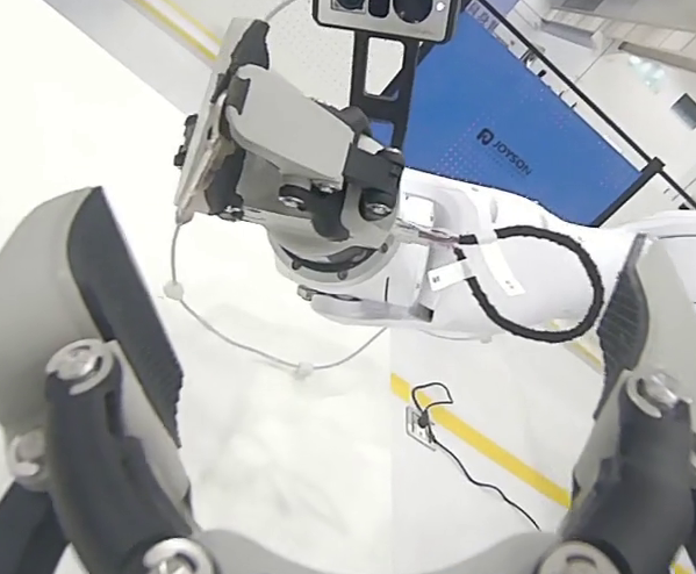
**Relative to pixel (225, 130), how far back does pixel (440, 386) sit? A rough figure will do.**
6 ft

